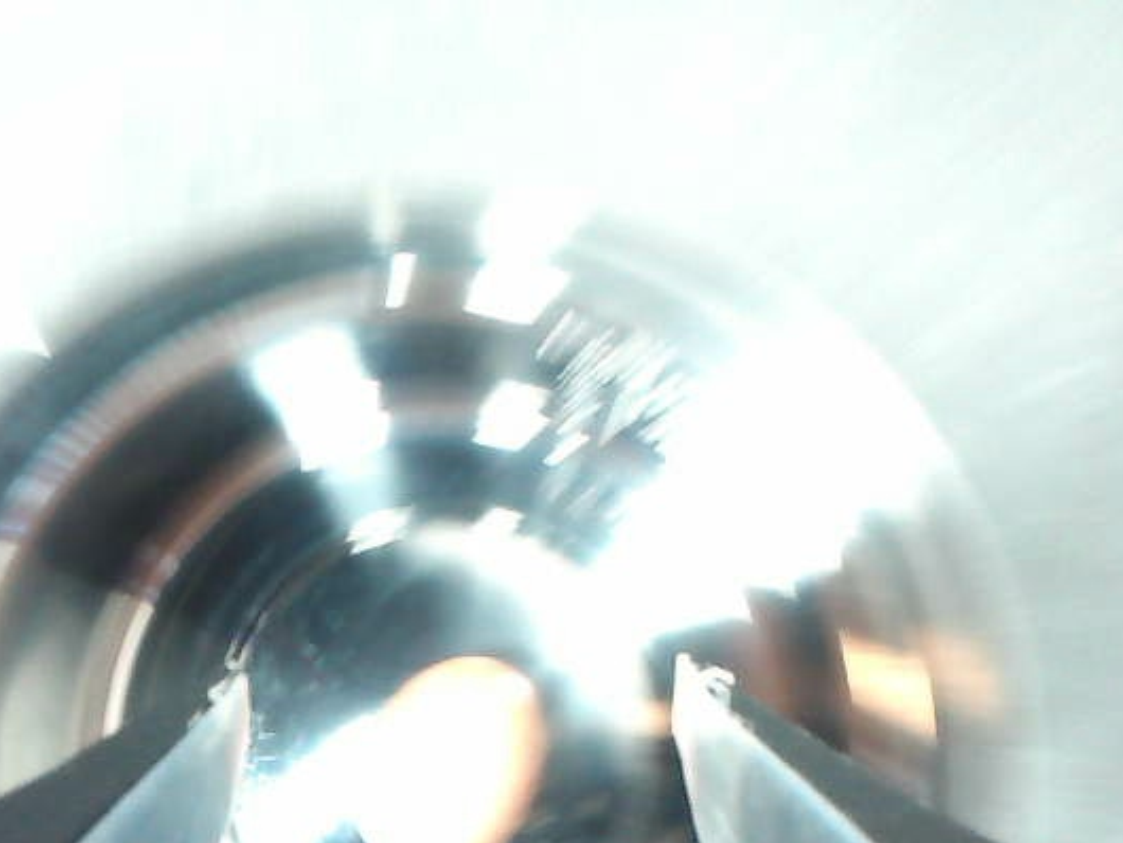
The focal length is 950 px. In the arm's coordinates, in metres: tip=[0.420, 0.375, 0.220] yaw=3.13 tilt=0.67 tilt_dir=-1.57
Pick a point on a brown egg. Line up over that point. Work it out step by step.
Brown egg: pixel (458, 740)
Spot straight below the gripper: (475, 744)
Gap right in the image ≈ -0.005 m
Gap up in the image ≈ 0.001 m
Image right, in the arm's axes = (cos(yaw), sin(yaw)) = (cos(3.13), sin(3.13)) = (-1.000, 0.012)
Image up, in the arm's axes = (-sin(yaw), cos(yaw)) = (-0.012, -1.000)
Move = gap right × image right + gap up × image up = -0.005 × (-1.000, 0.012) + 0.001 × (-0.012, -1.000) = (0.005, -0.001) m
Target = tip + move = (0.420, 0.375) + (0.005, -0.001) = (0.425, 0.374) m
Distance to move = √(0.005² + (-0.001)²) = 0.005 m
Already lined up (within 0.02 m)? 0.005 < 0.02, so yes
